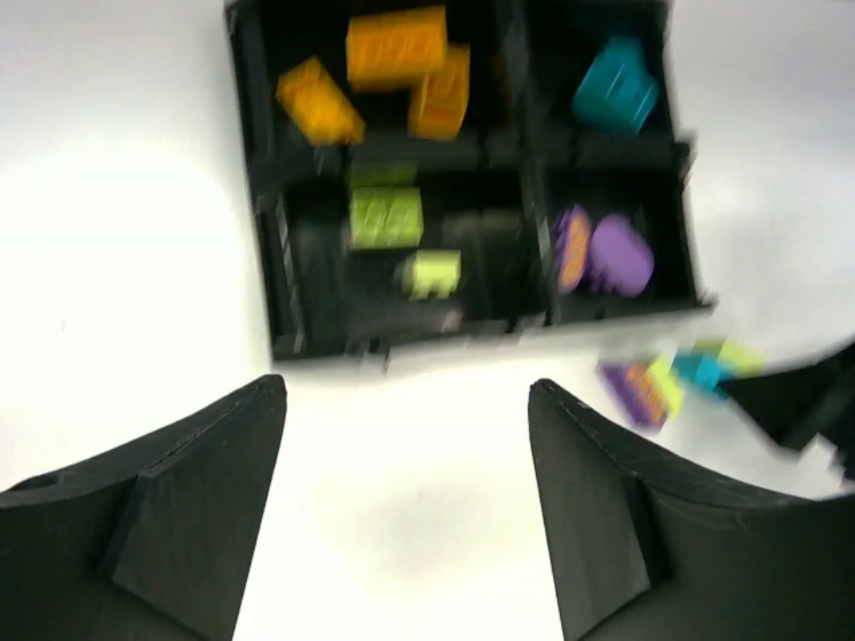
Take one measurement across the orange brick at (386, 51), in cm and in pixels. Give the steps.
Real span ≈ 6.5 cm
Edge pixels: (348, 56), (446, 44)
Apparent span = √((446 − 348)² + (56 − 44)²) = 99 px
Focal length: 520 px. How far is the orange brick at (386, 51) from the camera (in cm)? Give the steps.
Depth = focal length × real span / apparent span = 520 × 6.5 / 99 = 34.1 cm
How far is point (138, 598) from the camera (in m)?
0.07
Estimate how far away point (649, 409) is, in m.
0.41
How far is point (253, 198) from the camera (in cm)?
33.0
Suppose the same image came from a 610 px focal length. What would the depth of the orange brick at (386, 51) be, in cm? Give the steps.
Depth = focal length × real span / apparent span = 610 × 6.5 / 99 = 40.1 cm
